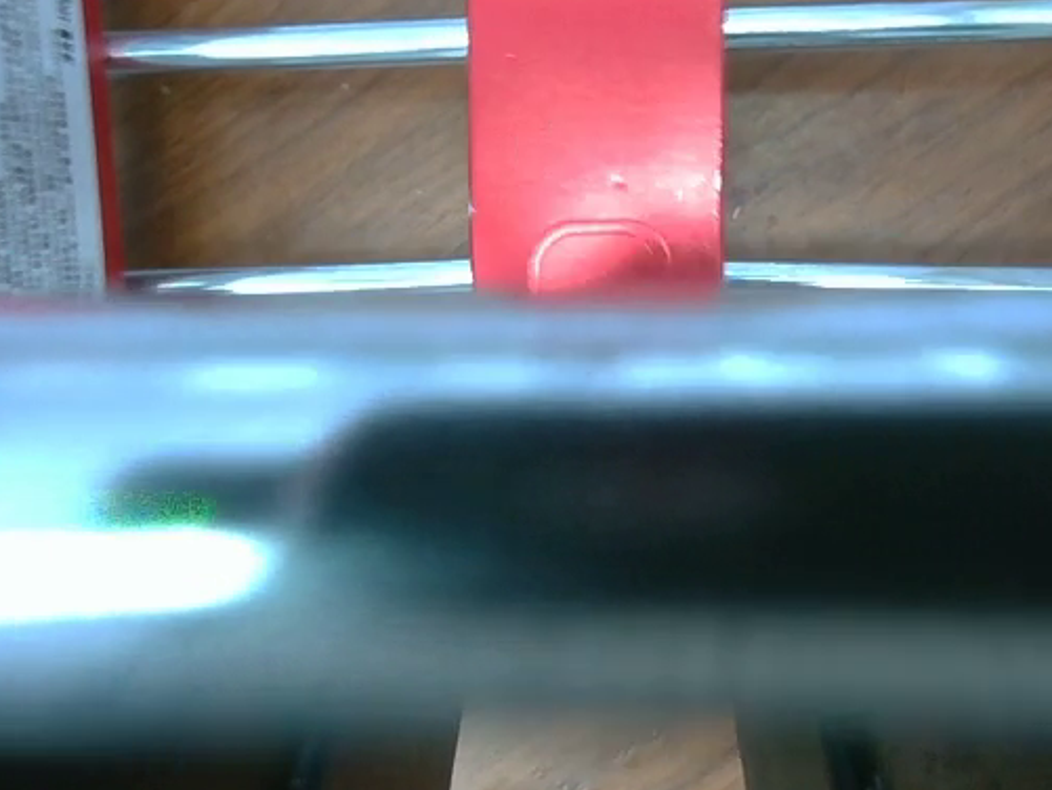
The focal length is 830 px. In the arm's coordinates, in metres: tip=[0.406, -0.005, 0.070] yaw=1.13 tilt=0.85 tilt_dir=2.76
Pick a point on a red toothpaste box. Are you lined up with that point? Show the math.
Red toothpaste box: at (13, 175)
Spot straight below the gripper: (615, 416)
Error right in the image ≈ -0.111 m
Error up in the image ≈ 0.052 m
Image right, in the arm's axes = (cos(yaw), sin(yaw)) = (cos(1.13), sin(1.13)) = (0.427, 0.904)
Image up, in the arm's axes = (-sin(yaw), cos(yaw)) = (-0.904, 0.427)
Move = error right · image right + error up · image up = -0.111 · (0.427, 0.904) + 0.052 · (-0.904, 0.427) = (-0.094, -0.078) m
Target = tip + move = (0.406, -0.005) + (-0.094, -0.078) = (0.312, -0.083) m
Length of the move = √((-0.094)² + (-0.078)²) = 0.122 m
Lined up (within 0.02 m)? 0.122 ≥ 0.02, so no
